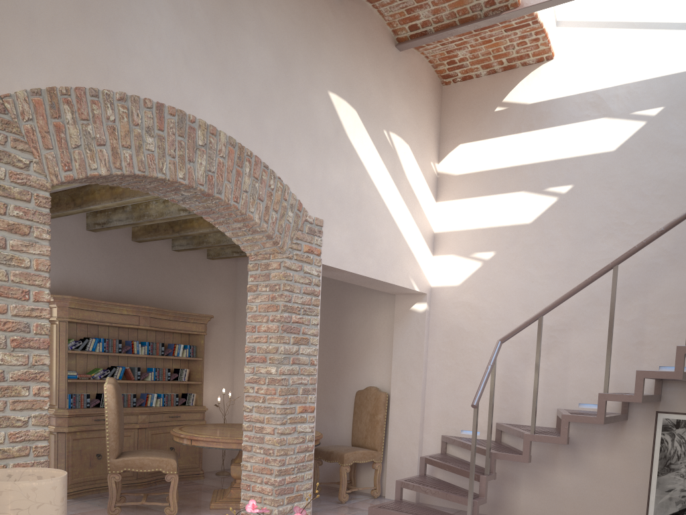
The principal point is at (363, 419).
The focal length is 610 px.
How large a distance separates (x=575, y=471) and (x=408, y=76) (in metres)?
4.03

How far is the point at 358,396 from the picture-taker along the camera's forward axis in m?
6.91

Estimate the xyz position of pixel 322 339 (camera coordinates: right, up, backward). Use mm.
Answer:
(-491, 961, -7275)

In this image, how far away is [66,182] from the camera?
328 cm

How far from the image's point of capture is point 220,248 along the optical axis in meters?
7.45

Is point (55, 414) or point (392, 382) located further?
point (392, 382)

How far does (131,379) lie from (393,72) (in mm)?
4052

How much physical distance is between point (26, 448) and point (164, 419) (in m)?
3.93

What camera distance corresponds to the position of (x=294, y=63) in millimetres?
4429

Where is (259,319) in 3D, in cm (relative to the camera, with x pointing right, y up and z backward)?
(-80, 77, -469)

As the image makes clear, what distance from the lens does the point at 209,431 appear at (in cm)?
590

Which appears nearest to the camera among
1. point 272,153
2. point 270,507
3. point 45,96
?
point 45,96

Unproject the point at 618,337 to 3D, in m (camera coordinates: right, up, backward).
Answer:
(2.27, 0.73, -5.42)

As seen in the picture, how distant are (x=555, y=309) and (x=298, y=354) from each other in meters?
2.57

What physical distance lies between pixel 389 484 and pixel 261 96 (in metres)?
4.00

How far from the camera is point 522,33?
542 centimetres

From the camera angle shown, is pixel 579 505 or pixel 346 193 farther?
pixel 579 505

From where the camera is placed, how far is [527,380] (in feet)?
19.3

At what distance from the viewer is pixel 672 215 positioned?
514 centimetres

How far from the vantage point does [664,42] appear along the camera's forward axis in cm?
513

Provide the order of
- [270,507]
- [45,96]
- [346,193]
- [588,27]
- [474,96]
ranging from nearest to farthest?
[45,96] < [270,507] < [346,193] < [588,27] < [474,96]

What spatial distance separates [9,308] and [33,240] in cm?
36

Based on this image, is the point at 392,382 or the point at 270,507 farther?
the point at 392,382
